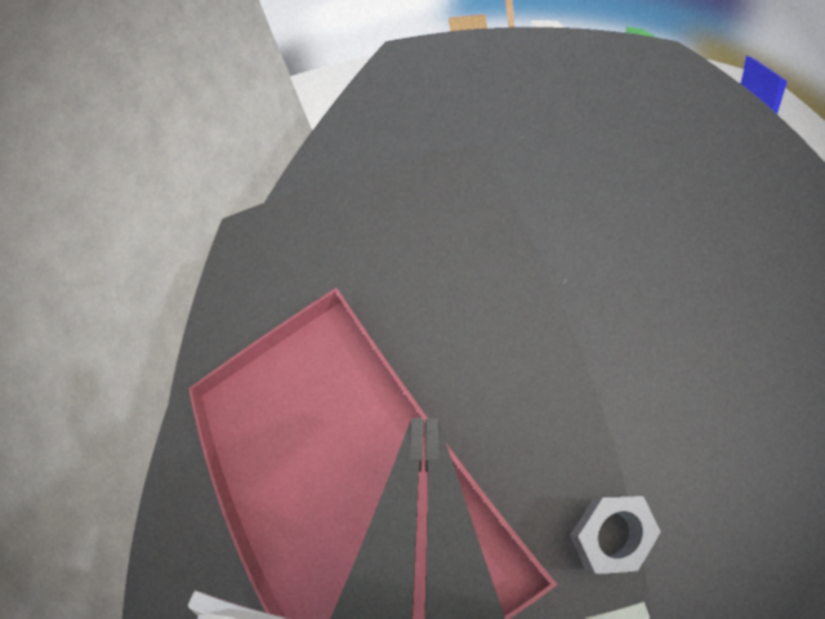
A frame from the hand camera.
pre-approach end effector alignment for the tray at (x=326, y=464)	left: 5.8 cm, down: 5.6 cm
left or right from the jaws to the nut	right
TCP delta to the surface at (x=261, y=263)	left: 15.9 cm, up: 3.2 cm, forward: 18.3 cm
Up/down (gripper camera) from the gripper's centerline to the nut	down
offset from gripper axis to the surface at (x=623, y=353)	right: 12.7 cm, up: 0.4 cm
